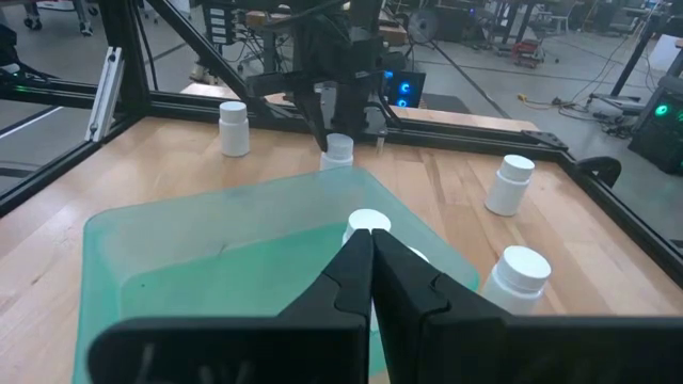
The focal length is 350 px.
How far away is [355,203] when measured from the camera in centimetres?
39.4

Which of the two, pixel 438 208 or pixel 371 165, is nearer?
pixel 438 208

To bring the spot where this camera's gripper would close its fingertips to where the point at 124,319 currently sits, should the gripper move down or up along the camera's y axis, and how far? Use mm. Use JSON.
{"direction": "down", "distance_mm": 81}

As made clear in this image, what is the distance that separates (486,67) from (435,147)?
13.766ft

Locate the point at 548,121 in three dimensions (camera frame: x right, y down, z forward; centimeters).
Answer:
(212.2, -73.3, 353.9)

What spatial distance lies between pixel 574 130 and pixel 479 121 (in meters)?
3.38

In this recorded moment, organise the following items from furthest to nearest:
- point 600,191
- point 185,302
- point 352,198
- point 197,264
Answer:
1. point 600,191
2. point 352,198
3. point 197,264
4. point 185,302

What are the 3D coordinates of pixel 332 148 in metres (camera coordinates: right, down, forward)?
(-0.009, -0.052, 0.413)

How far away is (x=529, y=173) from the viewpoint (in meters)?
0.42

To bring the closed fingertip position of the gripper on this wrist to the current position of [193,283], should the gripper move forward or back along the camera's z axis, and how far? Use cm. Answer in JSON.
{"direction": "forward", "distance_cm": 19.8}

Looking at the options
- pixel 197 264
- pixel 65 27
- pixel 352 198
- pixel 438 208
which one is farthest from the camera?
pixel 65 27

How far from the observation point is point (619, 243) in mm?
426

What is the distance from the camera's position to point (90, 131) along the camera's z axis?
50.2 centimetres

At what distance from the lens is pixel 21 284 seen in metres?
0.29

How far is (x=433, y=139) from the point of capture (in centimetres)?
59.3

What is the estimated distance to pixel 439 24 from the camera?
4563mm

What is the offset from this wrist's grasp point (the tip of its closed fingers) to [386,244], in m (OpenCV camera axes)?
(0.002, -0.004, -0.015)

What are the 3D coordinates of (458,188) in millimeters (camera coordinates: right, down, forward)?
(168, -6, 497)

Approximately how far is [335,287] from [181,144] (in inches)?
20.47

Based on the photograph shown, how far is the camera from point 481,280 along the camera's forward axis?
1.146ft

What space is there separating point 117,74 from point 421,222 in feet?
1.68

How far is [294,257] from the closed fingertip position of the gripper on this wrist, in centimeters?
24.8

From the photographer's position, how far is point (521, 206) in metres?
0.47

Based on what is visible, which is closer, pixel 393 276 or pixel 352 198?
pixel 393 276

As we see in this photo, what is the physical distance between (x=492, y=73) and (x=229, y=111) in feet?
14.35

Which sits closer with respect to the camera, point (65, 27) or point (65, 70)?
point (65, 70)

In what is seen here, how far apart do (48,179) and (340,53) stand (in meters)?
0.37
